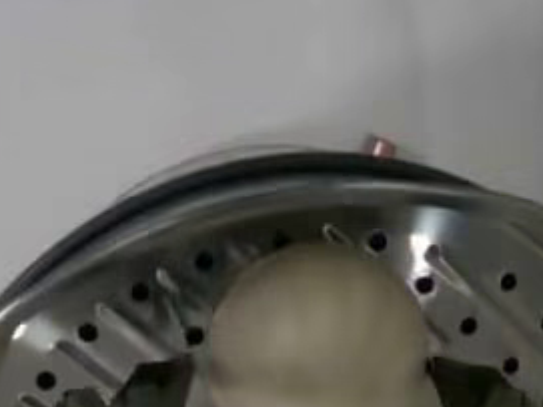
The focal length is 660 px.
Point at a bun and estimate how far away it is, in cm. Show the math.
Location: (317, 335)
Opposite edges: (207, 336), (433, 336)
Apparent size = 433 - 207 = 226 px
Real size ≈ 8.2 cm
Distance from the camera = focal length * real size / apparent size = 660 * 8.2 / 226 = 23.9 cm
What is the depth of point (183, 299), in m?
0.245
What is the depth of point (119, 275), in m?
0.221
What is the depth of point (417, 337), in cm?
23.5
